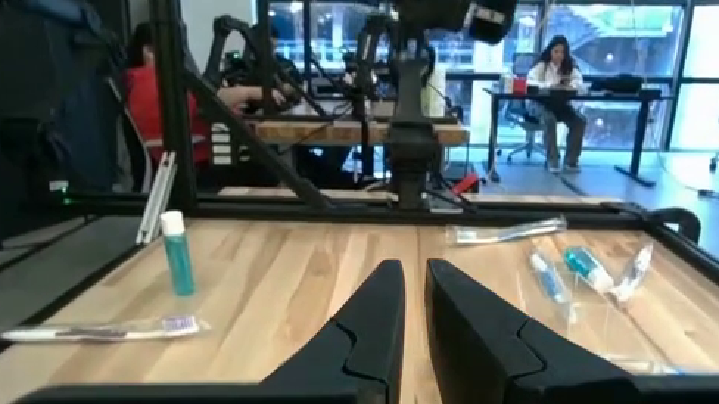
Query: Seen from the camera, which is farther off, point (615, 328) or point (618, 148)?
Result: Point (618, 148).
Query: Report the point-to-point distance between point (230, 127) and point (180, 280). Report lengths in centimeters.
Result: 28.7 cm.
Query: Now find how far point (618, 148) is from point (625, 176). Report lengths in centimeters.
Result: 37.4 cm.
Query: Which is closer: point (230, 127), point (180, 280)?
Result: Point (180, 280).
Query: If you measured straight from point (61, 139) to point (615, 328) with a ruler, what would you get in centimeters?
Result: 84.2 cm.
